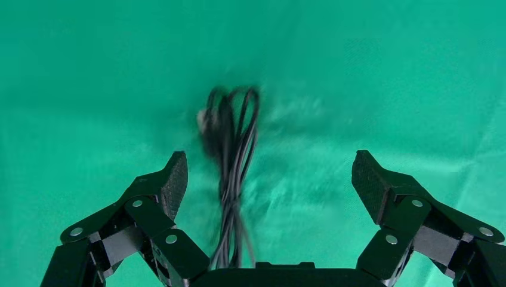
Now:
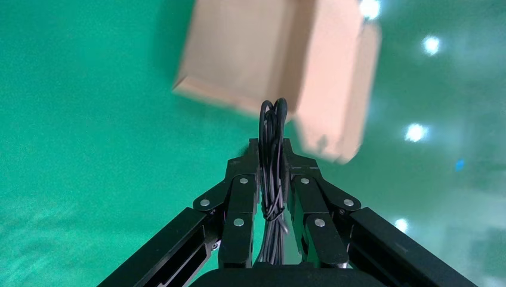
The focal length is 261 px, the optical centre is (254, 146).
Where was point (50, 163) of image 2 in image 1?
[259, 21]
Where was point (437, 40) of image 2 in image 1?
out of view
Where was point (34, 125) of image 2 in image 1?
out of view
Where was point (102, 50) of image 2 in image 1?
out of view
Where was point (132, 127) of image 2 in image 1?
out of view
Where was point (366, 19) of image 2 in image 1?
out of view
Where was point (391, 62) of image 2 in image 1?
out of view
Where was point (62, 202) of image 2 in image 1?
[279, 93]
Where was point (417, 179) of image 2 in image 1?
out of view
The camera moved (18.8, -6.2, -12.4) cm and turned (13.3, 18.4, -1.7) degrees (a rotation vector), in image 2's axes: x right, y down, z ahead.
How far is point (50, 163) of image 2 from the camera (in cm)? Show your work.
Match in image 1: (259, 21)
Lens distortion: small
With the camera's turn undone = (259, 21) rotated by (-13.3, -18.4, 1.7) degrees = (178, 85)
Parallax in x = 178 − 50 = 128 px
Pixels from centre = 178 − 254 = -76 px
Depth = (focal length × move right − pixels from centre × move ahead) ÷ parallax = (261 × 18.8 − (-76) × (-12.4)) ÷ 128 = (4906.8 − 942.4) ÷ 128 = 3964.4 ÷ 128 = 31.0 cm
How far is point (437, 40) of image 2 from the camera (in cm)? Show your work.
Match in image 1: out of view, so can't triangulate
Estimated depth ≈ 67.3 cm
